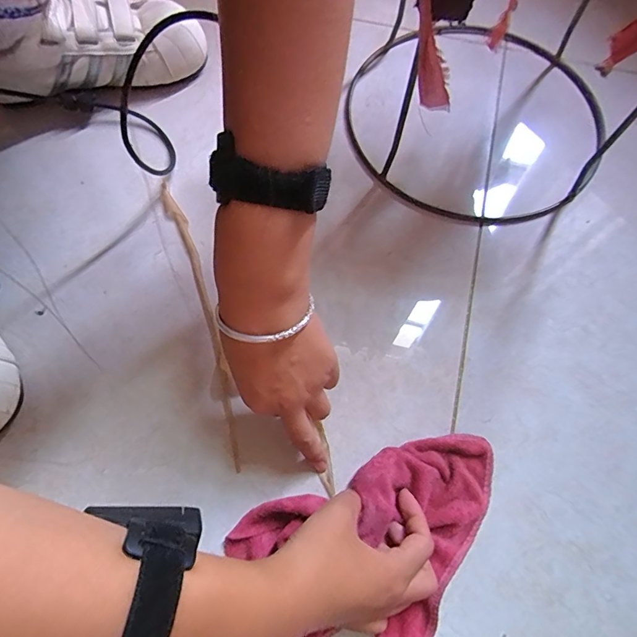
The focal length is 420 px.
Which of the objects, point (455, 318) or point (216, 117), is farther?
point (216, 117)

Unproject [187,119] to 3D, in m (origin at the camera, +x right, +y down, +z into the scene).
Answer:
(-0.145, -0.219, 0.467)

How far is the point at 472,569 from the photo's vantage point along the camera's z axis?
315 millimetres

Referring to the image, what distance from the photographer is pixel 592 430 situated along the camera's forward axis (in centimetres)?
35.0

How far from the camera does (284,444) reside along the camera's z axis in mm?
341

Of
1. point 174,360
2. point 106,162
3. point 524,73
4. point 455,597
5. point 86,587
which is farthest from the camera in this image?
point 524,73

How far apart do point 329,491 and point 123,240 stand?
11.74 inches

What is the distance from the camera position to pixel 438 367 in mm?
370

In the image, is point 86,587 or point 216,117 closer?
point 86,587

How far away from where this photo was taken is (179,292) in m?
0.391

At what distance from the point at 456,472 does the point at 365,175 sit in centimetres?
29.6

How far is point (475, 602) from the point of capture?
0.307m

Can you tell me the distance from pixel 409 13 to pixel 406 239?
265 mm

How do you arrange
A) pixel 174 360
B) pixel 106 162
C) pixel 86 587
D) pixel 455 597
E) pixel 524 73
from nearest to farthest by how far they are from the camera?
1. pixel 86 587
2. pixel 455 597
3. pixel 174 360
4. pixel 106 162
5. pixel 524 73

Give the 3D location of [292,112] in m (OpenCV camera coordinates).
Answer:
(-0.012, -0.097, 0.199)

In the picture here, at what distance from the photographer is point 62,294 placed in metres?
0.387

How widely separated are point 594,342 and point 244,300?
1.058 feet

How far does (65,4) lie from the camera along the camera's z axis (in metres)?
0.404

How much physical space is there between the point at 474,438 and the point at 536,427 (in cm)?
5.6

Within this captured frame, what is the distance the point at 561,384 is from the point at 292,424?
24.0 centimetres

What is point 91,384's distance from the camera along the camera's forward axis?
14.20 inches

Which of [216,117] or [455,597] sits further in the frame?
[216,117]

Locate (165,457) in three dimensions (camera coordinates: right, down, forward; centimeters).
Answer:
(-12.2, 11.1, 33.9)
